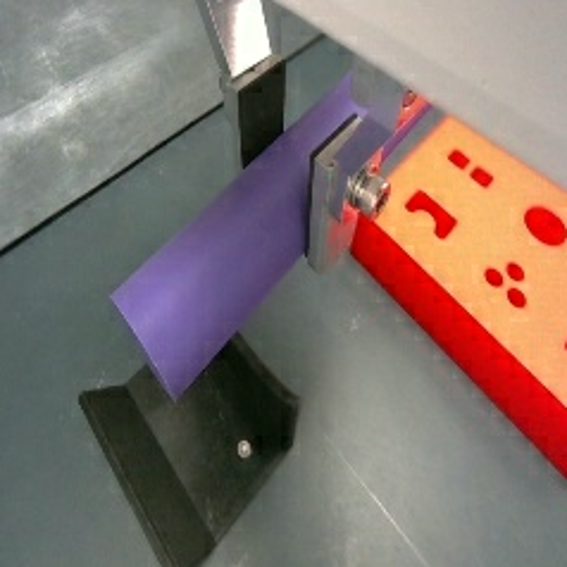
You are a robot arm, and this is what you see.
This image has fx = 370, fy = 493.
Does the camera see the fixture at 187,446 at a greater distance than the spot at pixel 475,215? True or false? false
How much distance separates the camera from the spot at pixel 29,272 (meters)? 0.348 m
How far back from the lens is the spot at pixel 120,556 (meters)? 0.253 m
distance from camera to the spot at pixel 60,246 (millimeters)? 362 mm
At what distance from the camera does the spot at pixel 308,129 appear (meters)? 0.143 m
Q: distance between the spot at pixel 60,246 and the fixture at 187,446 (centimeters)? 20.8 cm
